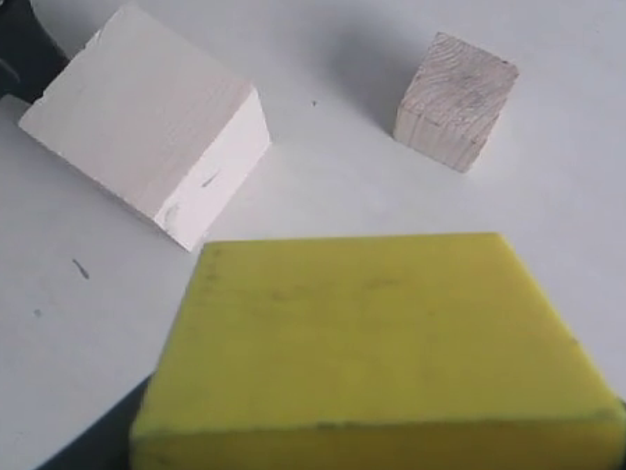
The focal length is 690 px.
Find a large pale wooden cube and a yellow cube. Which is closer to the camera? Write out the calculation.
Large pale wooden cube: pixel (144, 113), depth ≈ 32.4 cm
Yellow cube: pixel (377, 413), depth ≈ 7.9 cm
Comparison: 7.9 < 32.4
Closer to the camera: yellow cube
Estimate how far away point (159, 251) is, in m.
0.393
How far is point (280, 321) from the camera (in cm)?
9.9
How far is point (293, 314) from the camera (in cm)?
10.1
